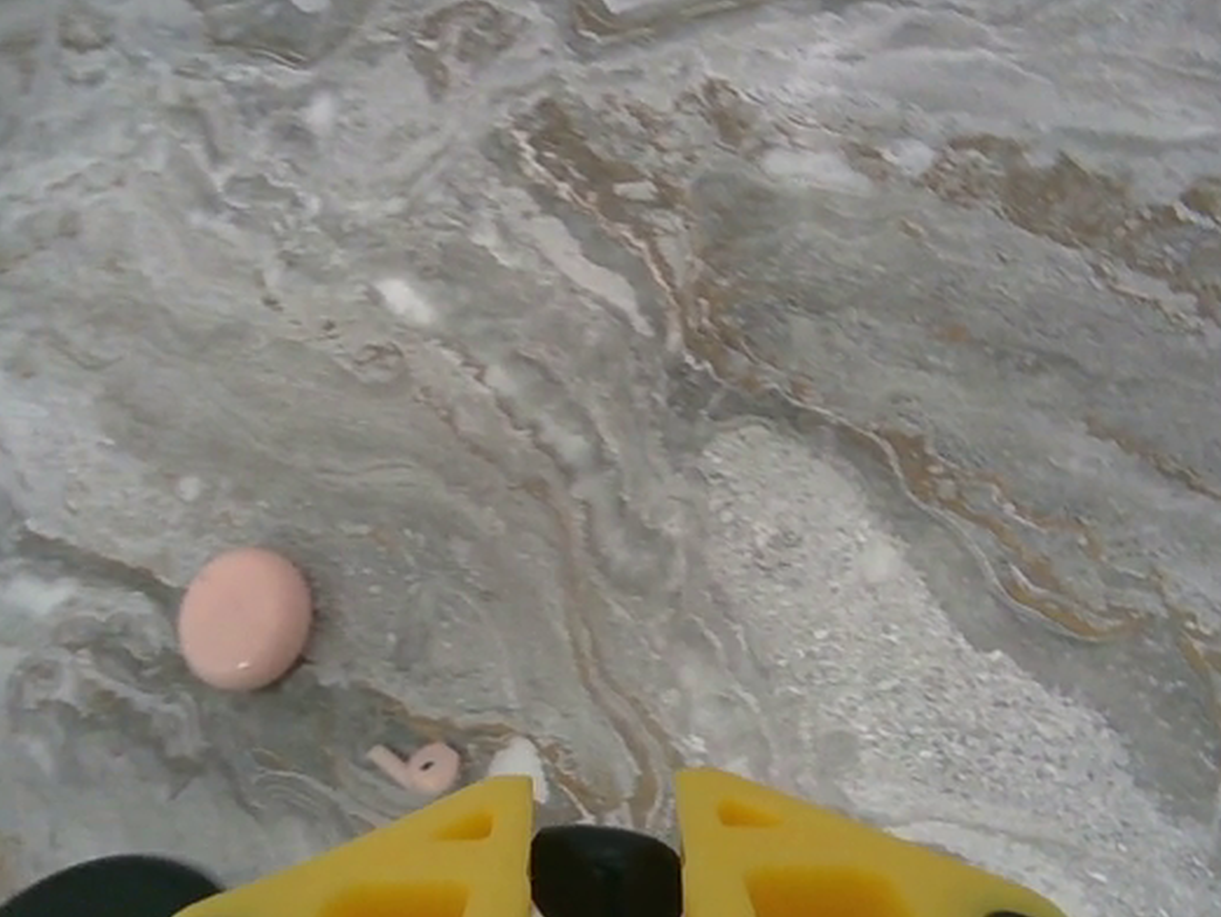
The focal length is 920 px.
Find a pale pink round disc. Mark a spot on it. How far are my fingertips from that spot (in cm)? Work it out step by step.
Where the fingertips would meet: pixel (605, 819), depth ≈ 9.3 cm
Pale pink round disc: pixel (246, 607), depth ≈ 31.2 cm
Forward = object depth - fingertip depth = 31.2 - 9.3 = 21.9 cm
Right of the fingertips ≈ -12.0 cm
Down from the fingertips ≈ 1.0 cm
Total distance = sqrt(forward^2 + right^2 + down^2) = sqrt(21.9^2 + (-12.0)^2 + 1.0^2) = 25.0 cm
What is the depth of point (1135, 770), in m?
0.231
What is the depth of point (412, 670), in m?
0.307
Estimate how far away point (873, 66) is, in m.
0.313
